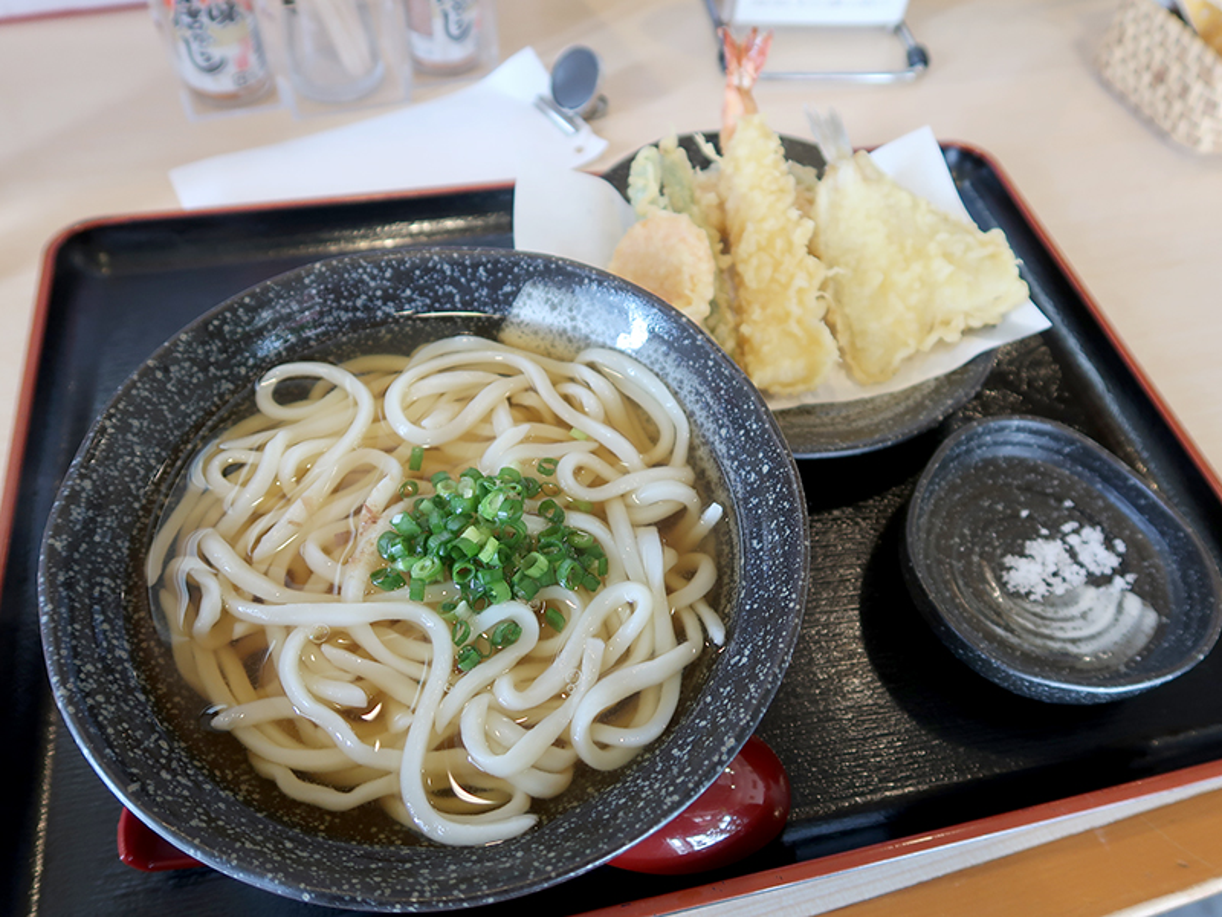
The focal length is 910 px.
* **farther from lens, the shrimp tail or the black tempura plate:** The shrimp tail
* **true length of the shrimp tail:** 4.5 centimeters
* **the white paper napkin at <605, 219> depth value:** 31.2 centimeters
